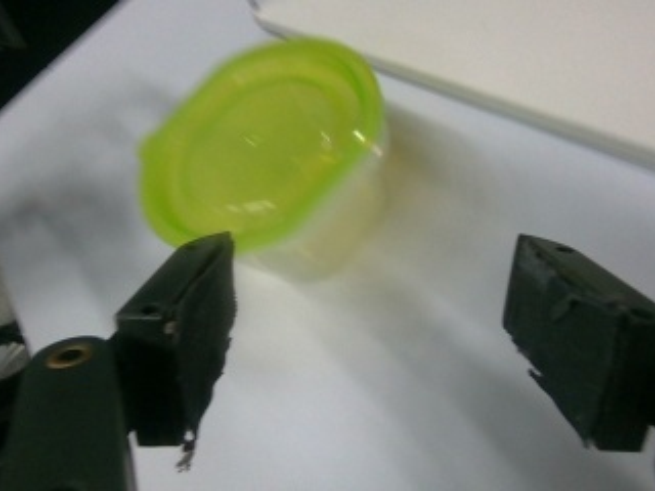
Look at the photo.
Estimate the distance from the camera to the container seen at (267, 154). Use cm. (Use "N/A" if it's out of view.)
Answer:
Approximately 17.5 cm.
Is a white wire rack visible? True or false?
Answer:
False.
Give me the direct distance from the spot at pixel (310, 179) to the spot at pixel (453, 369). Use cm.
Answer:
Roughly 8.6 cm in a straight line.
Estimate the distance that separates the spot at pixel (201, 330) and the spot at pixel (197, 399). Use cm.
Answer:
roughly 1.1 cm
